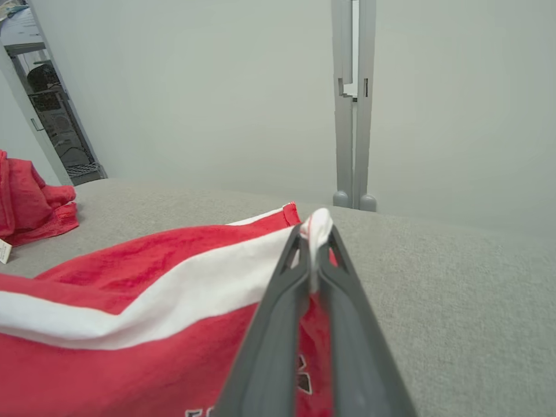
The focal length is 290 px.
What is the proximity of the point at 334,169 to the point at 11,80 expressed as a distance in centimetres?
87.0

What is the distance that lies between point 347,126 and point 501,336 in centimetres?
50.4

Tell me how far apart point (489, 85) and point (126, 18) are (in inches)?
33.97

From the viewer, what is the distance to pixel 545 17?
1.253 feet

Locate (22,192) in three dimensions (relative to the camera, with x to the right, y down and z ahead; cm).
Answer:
(-32.7, -2.1, 38.3)

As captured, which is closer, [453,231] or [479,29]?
[453,231]

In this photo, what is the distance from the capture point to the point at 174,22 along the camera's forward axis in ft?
2.281

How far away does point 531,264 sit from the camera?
0.266m

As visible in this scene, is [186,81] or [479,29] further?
[186,81]

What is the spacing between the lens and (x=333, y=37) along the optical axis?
0.546 metres

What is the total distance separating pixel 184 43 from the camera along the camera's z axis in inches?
27.99

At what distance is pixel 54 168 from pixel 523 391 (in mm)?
1107

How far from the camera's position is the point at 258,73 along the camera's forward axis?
2.161 ft

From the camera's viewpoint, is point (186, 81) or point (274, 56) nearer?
point (274, 56)

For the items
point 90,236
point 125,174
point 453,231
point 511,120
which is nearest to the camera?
point 453,231

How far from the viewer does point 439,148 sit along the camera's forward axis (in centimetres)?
55.0

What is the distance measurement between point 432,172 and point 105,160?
113.0cm

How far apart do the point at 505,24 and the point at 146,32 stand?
0.791 meters

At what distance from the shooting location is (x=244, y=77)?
0.679 meters

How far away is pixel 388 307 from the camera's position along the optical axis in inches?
9.42

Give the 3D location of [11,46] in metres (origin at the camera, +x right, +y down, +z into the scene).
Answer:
(-0.923, -0.563, 1.008)

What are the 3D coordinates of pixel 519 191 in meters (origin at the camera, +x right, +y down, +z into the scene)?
(0.473, -0.034, 0.515)

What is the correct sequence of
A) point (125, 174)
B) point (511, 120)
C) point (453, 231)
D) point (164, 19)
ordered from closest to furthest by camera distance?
point (453, 231), point (511, 120), point (164, 19), point (125, 174)
